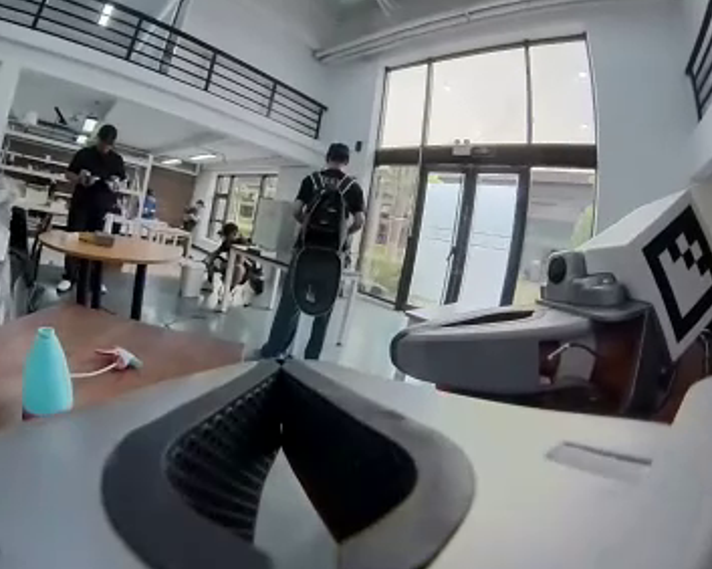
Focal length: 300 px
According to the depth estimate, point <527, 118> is 3.68 m from the camera.
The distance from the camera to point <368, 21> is 4.19 m.
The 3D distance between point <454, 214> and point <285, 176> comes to 3.16 m.
